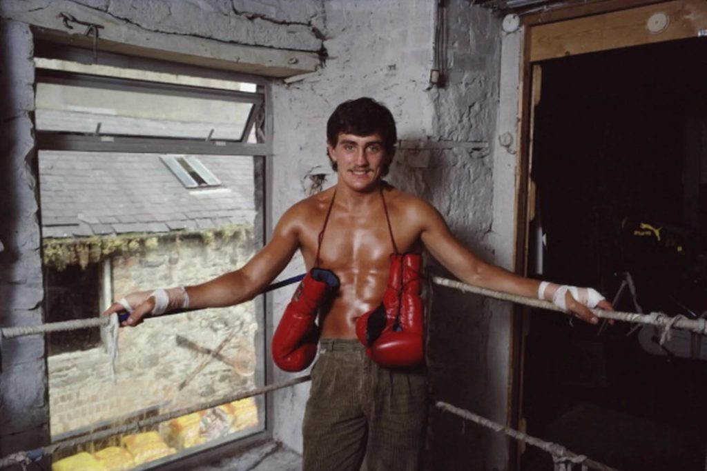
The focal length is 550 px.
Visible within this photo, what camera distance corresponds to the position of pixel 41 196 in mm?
3037

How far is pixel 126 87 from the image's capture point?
10.3 ft

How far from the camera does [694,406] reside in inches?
199

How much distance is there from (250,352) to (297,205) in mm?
1957

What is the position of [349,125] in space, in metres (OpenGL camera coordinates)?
(-0.02, 0.48, -2.40)

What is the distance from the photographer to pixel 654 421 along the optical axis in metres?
4.71

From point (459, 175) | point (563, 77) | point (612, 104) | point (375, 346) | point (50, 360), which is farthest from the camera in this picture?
point (612, 104)

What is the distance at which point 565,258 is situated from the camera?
6.47 meters

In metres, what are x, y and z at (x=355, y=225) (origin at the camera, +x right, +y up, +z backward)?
(0.01, 0.04, -2.46)

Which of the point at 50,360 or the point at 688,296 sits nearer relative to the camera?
the point at 50,360

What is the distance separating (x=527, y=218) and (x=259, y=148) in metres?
1.86

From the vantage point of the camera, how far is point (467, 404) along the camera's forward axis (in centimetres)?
345

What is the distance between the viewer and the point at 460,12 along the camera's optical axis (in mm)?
3115

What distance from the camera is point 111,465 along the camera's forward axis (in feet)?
11.3

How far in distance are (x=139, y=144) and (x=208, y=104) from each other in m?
0.57

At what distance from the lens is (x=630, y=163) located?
701 cm

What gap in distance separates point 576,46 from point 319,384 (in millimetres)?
2253

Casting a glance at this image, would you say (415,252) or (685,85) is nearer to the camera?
(415,252)

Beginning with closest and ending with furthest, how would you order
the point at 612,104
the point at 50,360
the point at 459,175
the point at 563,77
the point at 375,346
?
the point at 375,346
the point at 459,175
the point at 50,360
the point at 563,77
the point at 612,104

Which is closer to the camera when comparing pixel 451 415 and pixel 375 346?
pixel 375 346

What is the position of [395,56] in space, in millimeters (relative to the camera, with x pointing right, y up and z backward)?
(243, 1028, -3135)

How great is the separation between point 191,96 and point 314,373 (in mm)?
1990

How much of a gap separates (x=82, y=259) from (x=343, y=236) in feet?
7.62
